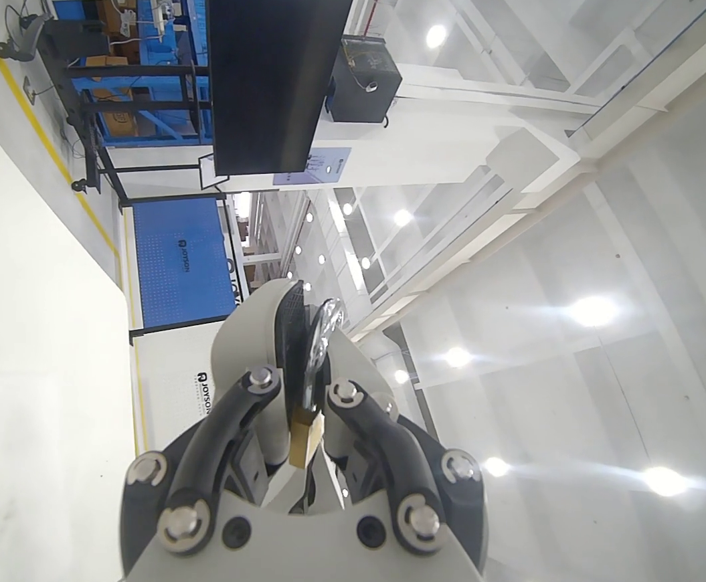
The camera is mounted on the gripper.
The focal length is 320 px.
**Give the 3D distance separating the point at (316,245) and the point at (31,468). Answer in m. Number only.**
9.05

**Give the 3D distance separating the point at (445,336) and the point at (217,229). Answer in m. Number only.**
6.43

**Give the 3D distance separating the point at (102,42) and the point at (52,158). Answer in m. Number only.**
0.74

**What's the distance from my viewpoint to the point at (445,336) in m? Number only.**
8.31

